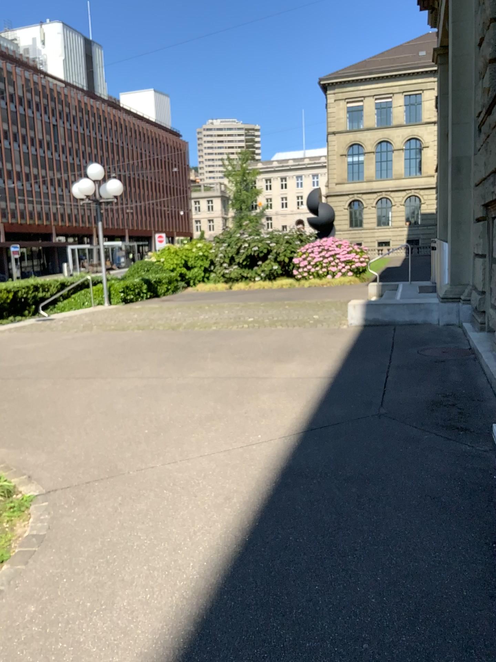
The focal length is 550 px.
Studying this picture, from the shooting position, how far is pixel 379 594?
2369mm

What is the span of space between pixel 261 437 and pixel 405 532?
1.66 meters

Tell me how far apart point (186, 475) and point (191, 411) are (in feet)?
4.35

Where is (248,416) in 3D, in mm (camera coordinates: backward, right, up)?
(-4828, 9, -806)

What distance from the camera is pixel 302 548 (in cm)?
276

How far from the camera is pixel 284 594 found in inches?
94.8

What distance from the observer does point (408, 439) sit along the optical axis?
4062 millimetres

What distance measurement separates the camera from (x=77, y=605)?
95.0 inches

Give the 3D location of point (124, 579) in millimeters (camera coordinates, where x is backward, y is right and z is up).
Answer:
(-2580, -572, -1188)

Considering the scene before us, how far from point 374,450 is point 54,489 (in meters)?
2.17

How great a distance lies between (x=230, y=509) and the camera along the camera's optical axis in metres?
3.20

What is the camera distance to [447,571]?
251cm

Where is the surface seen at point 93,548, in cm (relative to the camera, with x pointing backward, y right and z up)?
(-285, -79, -115)

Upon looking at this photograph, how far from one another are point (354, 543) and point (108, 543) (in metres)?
1.27

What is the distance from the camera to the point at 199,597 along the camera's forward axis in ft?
7.97

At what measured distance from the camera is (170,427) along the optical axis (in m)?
4.61
